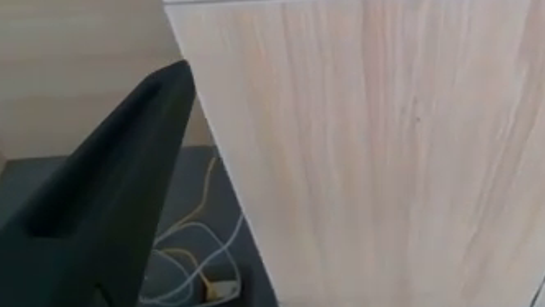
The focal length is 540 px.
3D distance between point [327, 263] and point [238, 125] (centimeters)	38
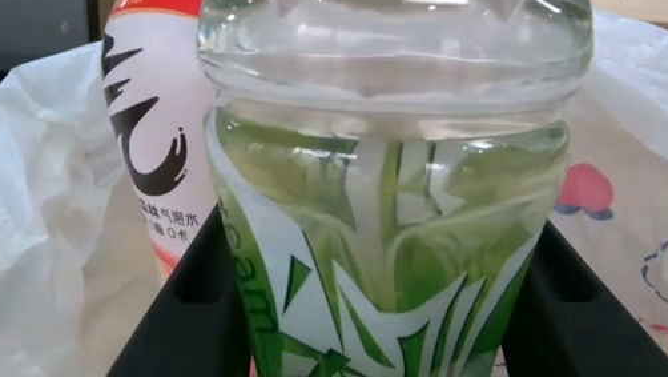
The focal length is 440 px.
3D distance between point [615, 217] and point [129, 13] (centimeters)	21
